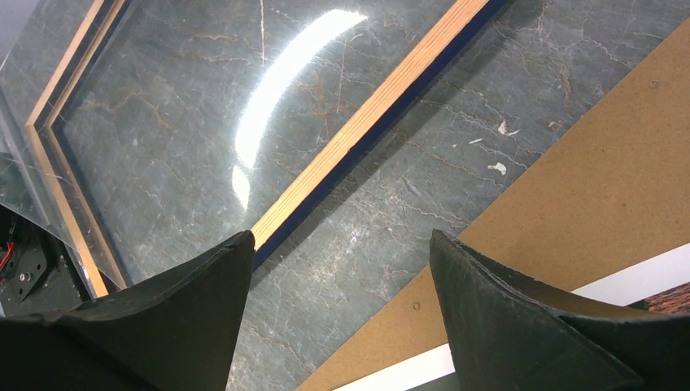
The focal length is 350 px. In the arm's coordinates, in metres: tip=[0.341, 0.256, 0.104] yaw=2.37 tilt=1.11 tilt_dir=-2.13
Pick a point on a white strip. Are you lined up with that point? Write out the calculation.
White strip: pixel (657, 274)
Where the gripper would land, going straight down: (396, 245)
Gap right in the picture ~ 0.135 m
Gap up in the picture ~ -0.017 m
Picture right, in the arm's axes = (cos(yaw), sin(yaw)) = (cos(2.37), sin(2.37)) = (-0.717, 0.697)
Picture up, in the arm's axes = (-sin(yaw), cos(yaw)) = (-0.697, -0.717)
Move = gap right * picture right + gap up * picture up = 0.135 * (-0.717, 0.697) + (-0.017) * (-0.697, -0.717) = (-0.085, 0.106) m
New position = tip + move = (0.341, 0.256) + (-0.085, 0.106) = (0.256, 0.362) m
Length of the move = sqrt((-0.085)**2 + 0.106**2) = 0.136 m
Lined up (within 0.02 m)? 0.136 >= 0.02, so no
